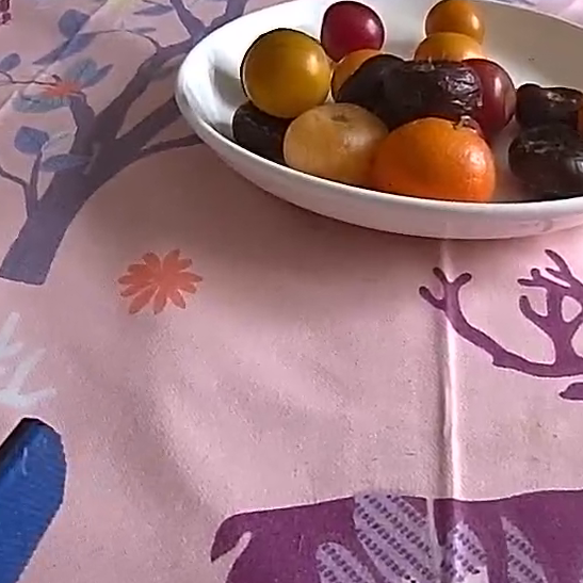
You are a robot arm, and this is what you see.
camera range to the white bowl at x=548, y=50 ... 15.2 inches
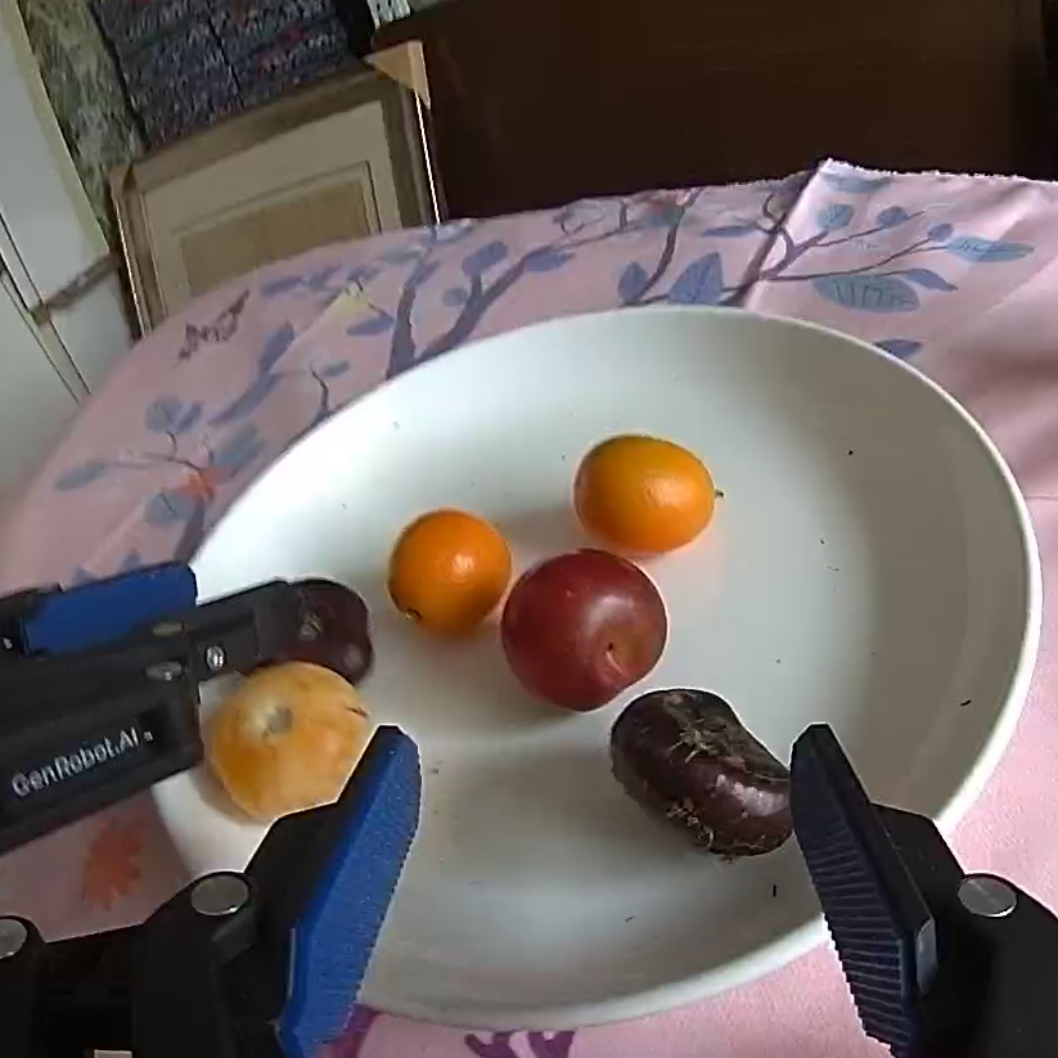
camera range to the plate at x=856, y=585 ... 8.6 inches
